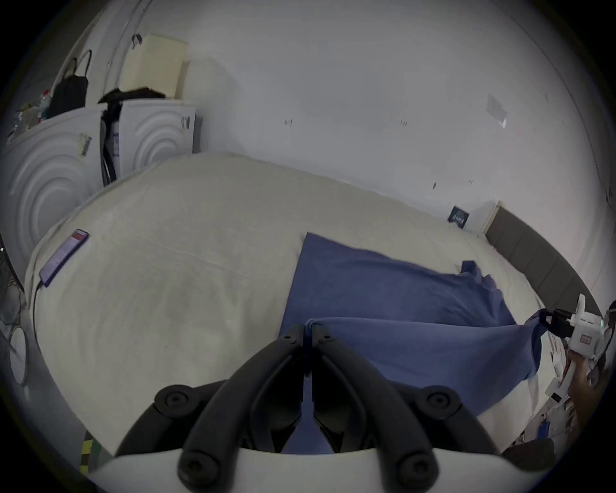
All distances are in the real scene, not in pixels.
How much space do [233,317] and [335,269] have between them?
17.9cm

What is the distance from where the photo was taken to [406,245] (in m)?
0.458

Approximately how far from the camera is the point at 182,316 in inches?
6.76

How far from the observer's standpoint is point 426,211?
105.2 cm

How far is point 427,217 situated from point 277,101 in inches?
42.65

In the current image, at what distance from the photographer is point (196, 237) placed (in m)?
0.286

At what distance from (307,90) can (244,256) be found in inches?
41.37

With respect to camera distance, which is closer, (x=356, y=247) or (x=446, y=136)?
(x=356, y=247)

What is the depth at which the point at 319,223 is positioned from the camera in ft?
1.409

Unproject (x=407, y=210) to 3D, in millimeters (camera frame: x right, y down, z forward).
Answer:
(495, -186, 815)

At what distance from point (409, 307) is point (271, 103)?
3.890 ft

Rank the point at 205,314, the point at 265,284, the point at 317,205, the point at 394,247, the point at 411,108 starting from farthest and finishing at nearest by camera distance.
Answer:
the point at 411,108, the point at 317,205, the point at 394,247, the point at 265,284, the point at 205,314

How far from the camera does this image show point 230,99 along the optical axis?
0.845 m

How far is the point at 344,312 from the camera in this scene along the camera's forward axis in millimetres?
237

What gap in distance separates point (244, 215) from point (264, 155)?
0.839m

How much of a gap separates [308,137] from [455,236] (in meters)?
0.966

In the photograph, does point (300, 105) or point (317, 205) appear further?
point (300, 105)

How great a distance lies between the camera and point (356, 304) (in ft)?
0.836

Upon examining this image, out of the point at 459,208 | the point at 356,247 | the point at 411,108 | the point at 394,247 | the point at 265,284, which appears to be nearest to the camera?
the point at 265,284

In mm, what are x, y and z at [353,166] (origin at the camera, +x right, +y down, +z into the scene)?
(270, -483, 995)

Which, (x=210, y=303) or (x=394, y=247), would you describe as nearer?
(x=210, y=303)

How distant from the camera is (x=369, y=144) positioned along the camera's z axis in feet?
2.989

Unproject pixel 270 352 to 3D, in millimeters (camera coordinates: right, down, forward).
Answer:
(-17, 48, 74)
